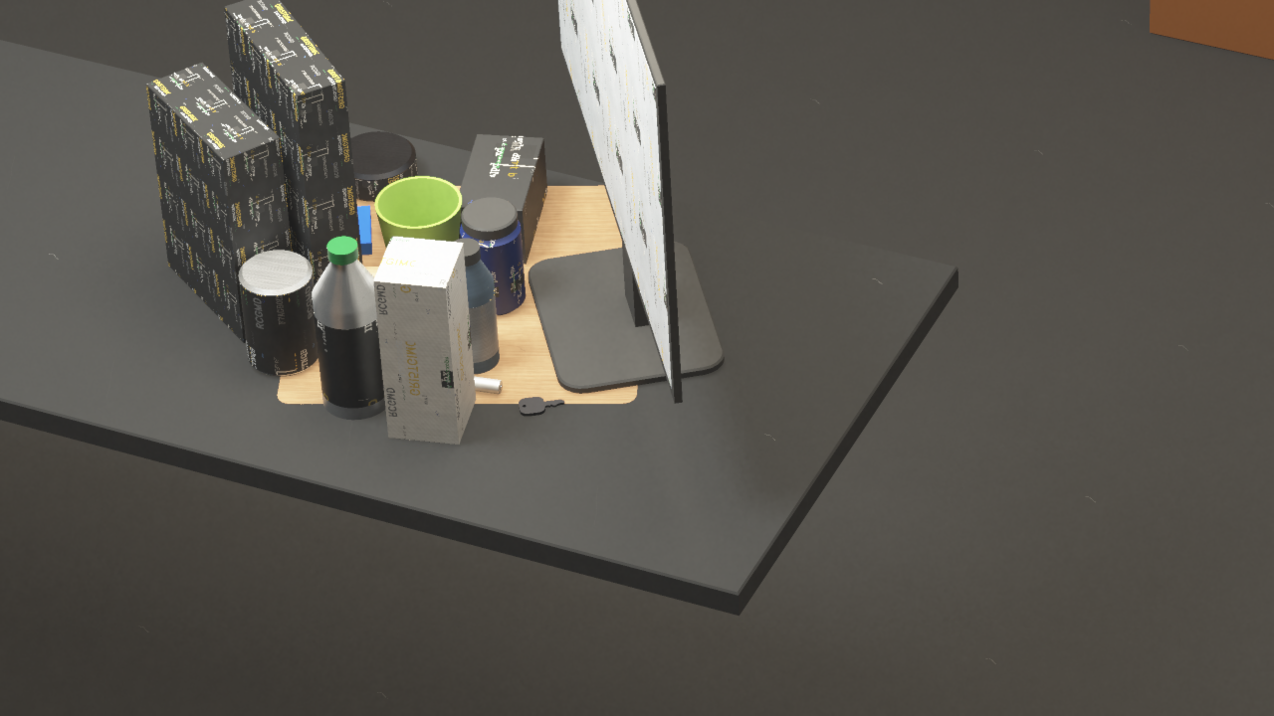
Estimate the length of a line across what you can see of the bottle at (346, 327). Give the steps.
Real size: about 6.1 cm
Opposite edges: (315, 331), (377, 325)
Size in the image = sqrt((377 - 315)^2 + (331 - 325)^2) = 62 px
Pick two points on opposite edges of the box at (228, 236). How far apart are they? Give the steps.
Real size: about 27.8 cm
Opposite edges: (207, 68), (241, 340)
Size in the image = sqrt((241 - 207)^2 + (340 - 68)^2) = 274 px
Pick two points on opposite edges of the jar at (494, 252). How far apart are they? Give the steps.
Real size: about 12.1 cm
Opposite edges: (482, 198), (509, 312)
Size in the image = sqrt((509 - 482)^2 + (312 - 198)^2) = 117 px
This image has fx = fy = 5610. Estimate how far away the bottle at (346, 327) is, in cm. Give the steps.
Distance = focal length * real size / size in the image = 5610 * 6.1 / 62 = 552.0 cm
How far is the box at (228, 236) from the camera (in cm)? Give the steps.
Distance = focal length * real size / size in the image = 5610 * 27.8 / 274 = 569.2 cm
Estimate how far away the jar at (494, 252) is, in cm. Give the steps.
Distance = focal length * real size / size in the image = 5610 * 12.1 / 117 = 580.2 cm
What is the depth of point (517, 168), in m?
5.789
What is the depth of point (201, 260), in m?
5.709
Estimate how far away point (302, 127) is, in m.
5.546
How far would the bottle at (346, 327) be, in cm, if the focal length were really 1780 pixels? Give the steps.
Distance = focal length * real size / size in the image = 1780 * 6.1 / 62 = 175.1 cm
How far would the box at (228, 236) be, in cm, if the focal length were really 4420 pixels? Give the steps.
Distance = focal length * real size / size in the image = 4420 * 27.8 / 274 = 448.5 cm
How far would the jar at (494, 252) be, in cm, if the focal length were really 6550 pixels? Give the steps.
Distance = focal length * real size / size in the image = 6550 * 12.1 / 117 = 677.4 cm
